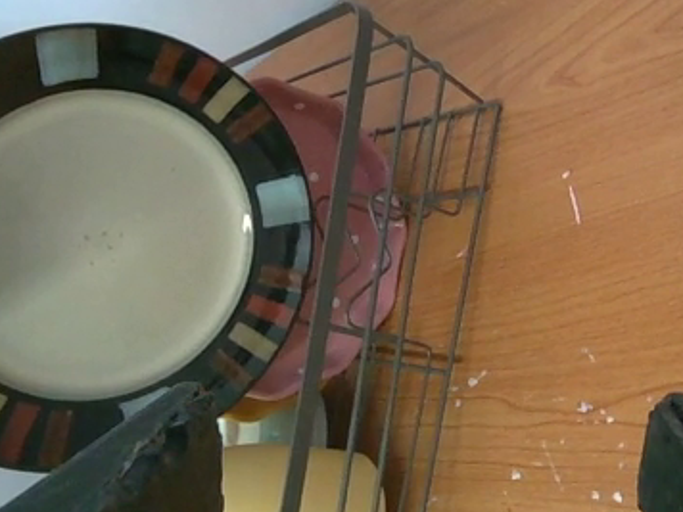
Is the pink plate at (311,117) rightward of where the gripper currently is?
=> No
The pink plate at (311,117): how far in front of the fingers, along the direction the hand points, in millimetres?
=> Roughly 365 millimetres ahead of the tips.
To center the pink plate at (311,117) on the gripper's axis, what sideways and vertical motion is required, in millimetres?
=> Go 77 millimetres left and 124 millimetres down.
